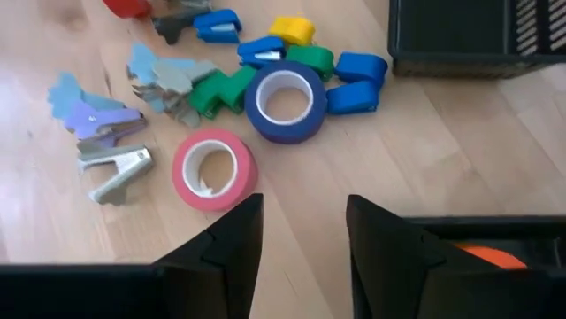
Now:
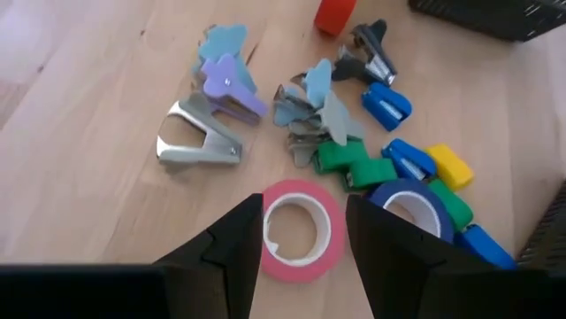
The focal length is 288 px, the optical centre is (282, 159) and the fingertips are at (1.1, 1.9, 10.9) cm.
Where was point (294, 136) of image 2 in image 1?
[172, 110]
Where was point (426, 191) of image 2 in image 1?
[282, 64]
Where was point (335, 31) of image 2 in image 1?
[141, 8]
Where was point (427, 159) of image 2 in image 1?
[272, 39]
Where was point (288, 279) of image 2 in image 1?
[224, 204]
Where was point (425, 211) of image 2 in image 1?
[293, 78]
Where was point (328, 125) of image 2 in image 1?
[168, 87]
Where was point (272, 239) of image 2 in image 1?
[212, 187]
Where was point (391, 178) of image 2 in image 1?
[251, 78]
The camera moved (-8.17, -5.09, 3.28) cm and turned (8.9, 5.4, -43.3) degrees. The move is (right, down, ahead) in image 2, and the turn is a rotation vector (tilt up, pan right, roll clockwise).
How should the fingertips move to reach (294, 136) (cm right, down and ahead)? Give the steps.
Match in image 1: (172, 110)
Lens distortion: small
With the camera's turn undone = (172, 110) rotated by (-8.9, -5.4, 43.3) degrees = (195, 79)
Disparity in x = 195 − 294 = -99 px
Pixels from centre = 195 − 282 = -87 px
Depth = (focal length × move right − pixels from centre × move ahead) ÷ disparity = (288 × (-8.17) − (-87) × 3.28) ÷ (-99) = (-2352.96 − (-285.36)) ÷ (-99) = -2067.6 ÷ (-99) = 20.9 cm
Right of the camera = (x − centre x) × depth ÷ focal length = (294 − 282) × 20.9 ÷ 288 = 0.9 cm
Down from the camera = (y − centre y) × depth ÷ focal length = (136 − 159) × 20.9 ÷ 288 = -1.7 cm
Offset = (right, down, depth) − fingertips = (0.9, -1.7, 20.9) − (1.1, 1.9, 10.9) = (-0.2, -3.6, 10.0) cm
If I closed now, would that point be between the fingertips? no
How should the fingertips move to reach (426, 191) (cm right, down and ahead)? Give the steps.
Match in image 1: (282, 64)
Lens distortion: small
With the camera's turn undone = (282, 64) rotated by (-8.9, -5.4, 43.3) degrees = (305, 123)
Disparity in x = 305 − 426 = -121 px
Pixels from centre = 305 − 282 = 23 px
Depth = (focal length × move right − pixels from centre × move ahead) ÷ disparity = (288 × (-8.17) − 23 × 3.28) ÷ (-121) = (-2352.96 − 75.44) ÷ (-121) = -2428.4 ÷ (-121) = 20.1 cm
Right of the camera ≈ 10.2 cm
Down from the camera ≈ 2.3 cm
Offset = (right, down, depth) − fingertips = (10.2, 2.3, 20.1) − (1.1, 1.9, 10.9) = (9.1, 0.4, 9.2) cm
If I closed now, would that point be between the fingertips? no
